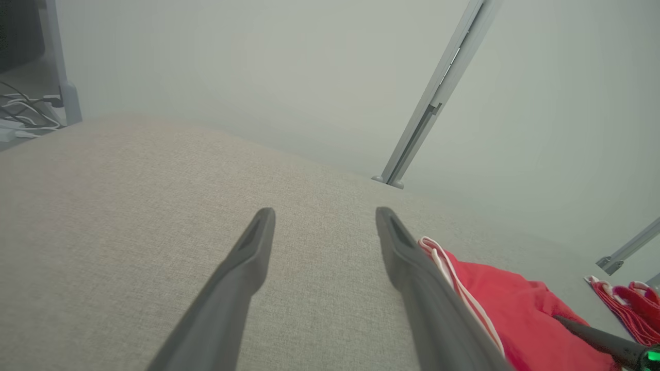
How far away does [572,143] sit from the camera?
69.8cm

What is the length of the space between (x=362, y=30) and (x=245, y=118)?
1.205 ft

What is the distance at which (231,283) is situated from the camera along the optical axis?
73 mm

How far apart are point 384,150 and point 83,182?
2.098 ft

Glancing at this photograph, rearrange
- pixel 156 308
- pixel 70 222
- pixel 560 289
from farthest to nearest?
pixel 560 289, pixel 70 222, pixel 156 308

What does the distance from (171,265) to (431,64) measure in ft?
2.150

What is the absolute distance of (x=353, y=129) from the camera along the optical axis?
27.57 inches

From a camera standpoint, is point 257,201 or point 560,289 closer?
point 257,201

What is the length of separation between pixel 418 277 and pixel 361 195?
33.9 cm

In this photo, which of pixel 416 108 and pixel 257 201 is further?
pixel 416 108

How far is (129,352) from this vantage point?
157 mm

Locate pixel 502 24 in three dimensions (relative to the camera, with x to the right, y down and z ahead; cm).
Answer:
(40.9, -35.8, 57.4)

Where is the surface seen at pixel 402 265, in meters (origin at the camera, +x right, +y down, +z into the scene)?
(0.023, 0.027, 0.077)

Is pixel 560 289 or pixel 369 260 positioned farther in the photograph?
pixel 560 289

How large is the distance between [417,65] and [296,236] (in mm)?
537

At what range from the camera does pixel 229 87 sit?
2.113ft

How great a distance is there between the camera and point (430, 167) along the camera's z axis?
2.544 ft

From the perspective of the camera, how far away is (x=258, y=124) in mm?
697

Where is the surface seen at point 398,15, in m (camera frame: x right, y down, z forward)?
(0.157, -0.362, 0.556)

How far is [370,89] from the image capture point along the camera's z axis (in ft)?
2.116

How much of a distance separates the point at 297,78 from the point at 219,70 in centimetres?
19.3

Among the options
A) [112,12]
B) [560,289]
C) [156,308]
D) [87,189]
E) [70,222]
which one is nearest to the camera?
[156,308]

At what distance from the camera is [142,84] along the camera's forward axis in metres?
0.635
